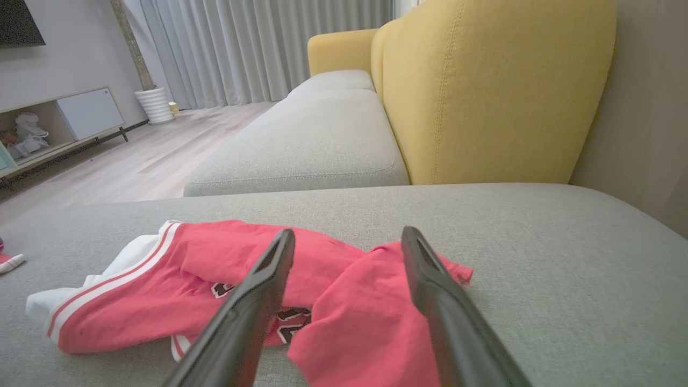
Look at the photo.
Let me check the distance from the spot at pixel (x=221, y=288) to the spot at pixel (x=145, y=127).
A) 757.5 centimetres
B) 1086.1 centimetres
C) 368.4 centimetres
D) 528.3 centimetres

C

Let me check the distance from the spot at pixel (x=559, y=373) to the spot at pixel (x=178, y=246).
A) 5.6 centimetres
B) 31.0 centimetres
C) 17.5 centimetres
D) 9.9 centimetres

B

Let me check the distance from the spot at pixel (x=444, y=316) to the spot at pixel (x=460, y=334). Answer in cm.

0.7 centimetres

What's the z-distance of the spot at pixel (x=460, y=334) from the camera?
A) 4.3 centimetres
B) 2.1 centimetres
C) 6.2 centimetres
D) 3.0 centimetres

C

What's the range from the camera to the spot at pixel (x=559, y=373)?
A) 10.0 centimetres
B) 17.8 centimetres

B

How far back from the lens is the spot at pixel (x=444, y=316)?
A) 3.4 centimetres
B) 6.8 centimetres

B

